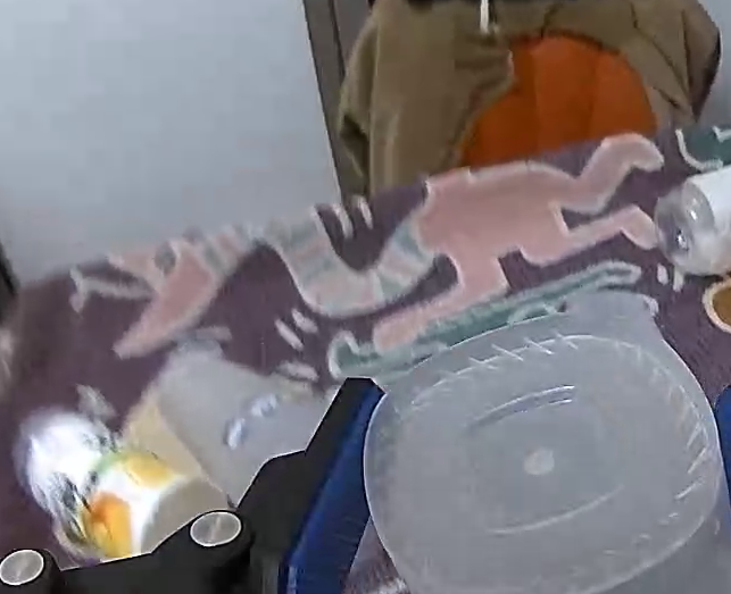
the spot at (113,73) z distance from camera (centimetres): 162.0
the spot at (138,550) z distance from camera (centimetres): 30.0
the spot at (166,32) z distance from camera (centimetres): 158.8
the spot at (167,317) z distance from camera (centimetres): 51.9
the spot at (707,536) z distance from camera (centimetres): 9.7
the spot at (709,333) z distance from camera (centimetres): 39.7
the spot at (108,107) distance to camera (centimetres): 166.4
